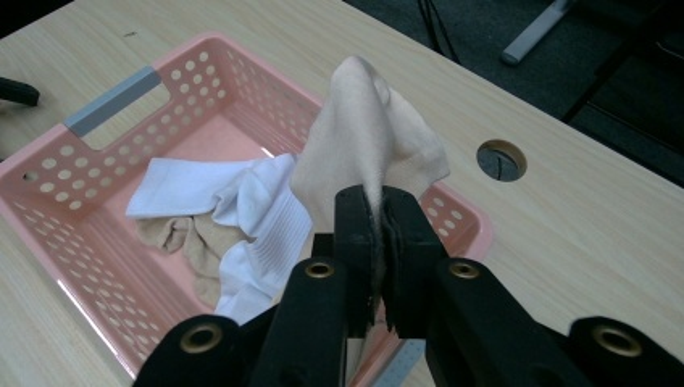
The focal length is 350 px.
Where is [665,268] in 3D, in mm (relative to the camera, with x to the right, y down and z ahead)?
(279, 65, 300)

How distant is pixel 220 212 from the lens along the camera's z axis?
0.914 ft

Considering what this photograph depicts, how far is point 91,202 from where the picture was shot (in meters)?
0.31

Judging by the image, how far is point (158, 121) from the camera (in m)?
0.32

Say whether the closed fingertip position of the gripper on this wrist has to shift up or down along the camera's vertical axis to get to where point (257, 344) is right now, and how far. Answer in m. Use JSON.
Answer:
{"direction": "down", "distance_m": 0.023}

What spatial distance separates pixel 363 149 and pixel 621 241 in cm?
31.6

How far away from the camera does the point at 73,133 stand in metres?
0.27

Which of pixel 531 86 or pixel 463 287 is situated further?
pixel 531 86

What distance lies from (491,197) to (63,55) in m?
0.51

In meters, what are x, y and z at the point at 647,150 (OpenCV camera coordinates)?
(0.949, -0.131, 1.078)

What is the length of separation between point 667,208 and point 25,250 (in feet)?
1.91

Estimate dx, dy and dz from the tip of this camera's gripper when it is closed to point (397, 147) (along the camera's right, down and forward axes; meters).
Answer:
(0.016, -0.027, 0.043)

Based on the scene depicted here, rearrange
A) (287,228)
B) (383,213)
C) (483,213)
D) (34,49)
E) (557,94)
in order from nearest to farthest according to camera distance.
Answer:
(383,213) < (483,213) < (287,228) < (34,49) < (557,94)

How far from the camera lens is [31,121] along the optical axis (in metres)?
0.37

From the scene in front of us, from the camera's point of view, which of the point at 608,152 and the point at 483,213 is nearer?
the point at 483,213

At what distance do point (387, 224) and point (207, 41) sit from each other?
11.46 inches

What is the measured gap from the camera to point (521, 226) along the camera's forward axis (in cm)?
31.7

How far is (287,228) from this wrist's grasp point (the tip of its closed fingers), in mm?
184

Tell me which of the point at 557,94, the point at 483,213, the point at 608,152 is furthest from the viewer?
the point at 557,94

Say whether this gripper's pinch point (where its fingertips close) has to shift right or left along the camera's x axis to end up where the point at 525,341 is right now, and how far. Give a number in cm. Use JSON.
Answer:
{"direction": "right", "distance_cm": 1.9}

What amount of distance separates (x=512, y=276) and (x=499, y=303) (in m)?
0.27

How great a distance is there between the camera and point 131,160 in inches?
12.48

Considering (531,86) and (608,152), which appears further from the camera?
(531,86)

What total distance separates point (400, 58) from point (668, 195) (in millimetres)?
300

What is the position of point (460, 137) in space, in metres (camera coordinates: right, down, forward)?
(0.123, -0.057, 0.360)

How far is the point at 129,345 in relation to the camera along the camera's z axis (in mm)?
204

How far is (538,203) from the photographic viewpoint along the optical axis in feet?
1.07
